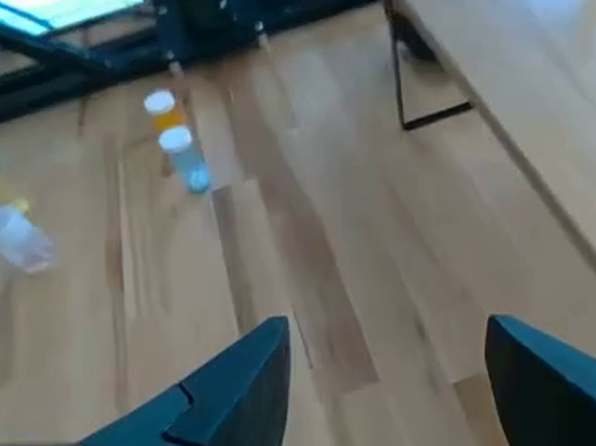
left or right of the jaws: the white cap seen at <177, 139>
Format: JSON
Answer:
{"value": "left"}
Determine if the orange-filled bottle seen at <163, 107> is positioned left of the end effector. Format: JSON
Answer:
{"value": true}
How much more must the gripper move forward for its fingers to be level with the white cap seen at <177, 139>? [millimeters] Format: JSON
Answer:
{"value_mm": 352}
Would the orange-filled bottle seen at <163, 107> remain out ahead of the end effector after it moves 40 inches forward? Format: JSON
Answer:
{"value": false}
